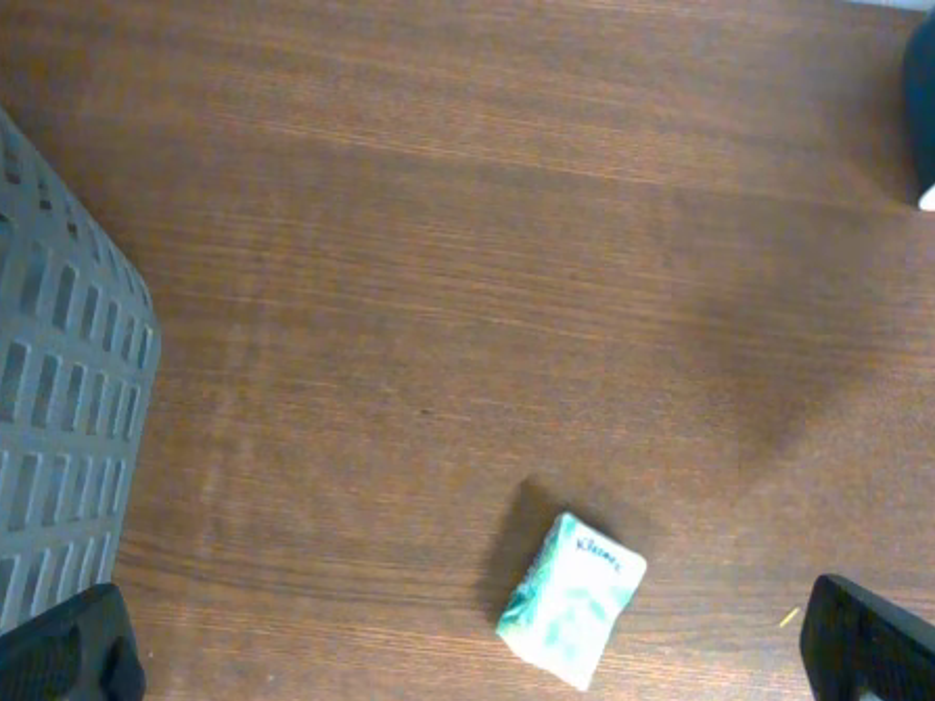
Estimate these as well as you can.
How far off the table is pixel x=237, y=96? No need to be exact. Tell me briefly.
Measured up from the table, pixel x=237, y=96 is at 0 cm.
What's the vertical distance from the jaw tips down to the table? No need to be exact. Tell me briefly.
To bring its tips level with the table, the hand must descend 30 cm.
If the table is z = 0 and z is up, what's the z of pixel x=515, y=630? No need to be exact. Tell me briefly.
Relative to the table, the height of pixel x=515, y=630 is 2 cm.
